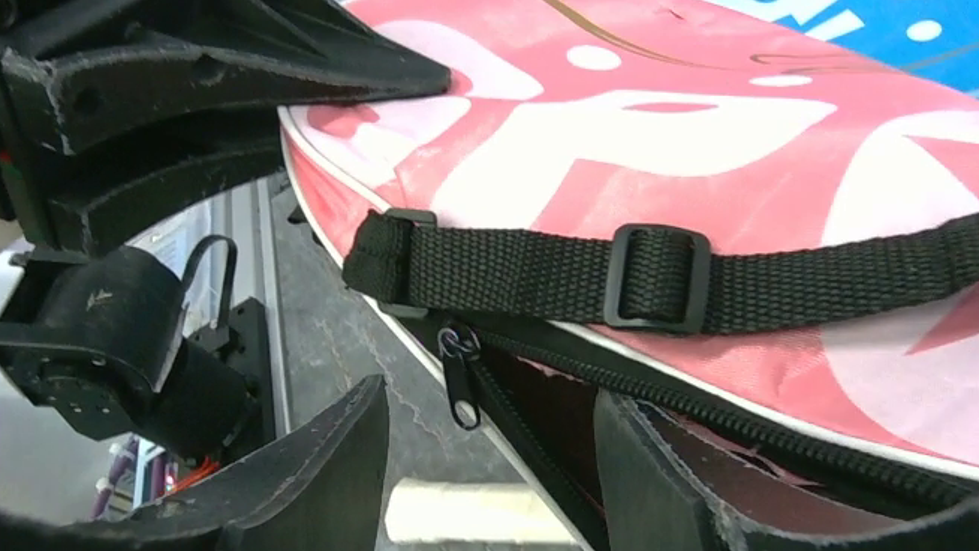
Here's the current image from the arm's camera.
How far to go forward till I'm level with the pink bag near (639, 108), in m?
It's 0.068m.
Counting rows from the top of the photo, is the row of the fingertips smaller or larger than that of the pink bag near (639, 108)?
The row number is larger for the fingertips.
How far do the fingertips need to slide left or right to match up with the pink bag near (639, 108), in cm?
Roughly 3.9cm to the right.
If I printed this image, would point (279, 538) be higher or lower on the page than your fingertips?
In the image, point (279, 538) appears lower than the fingertips.
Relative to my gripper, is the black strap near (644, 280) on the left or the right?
Easy: right.
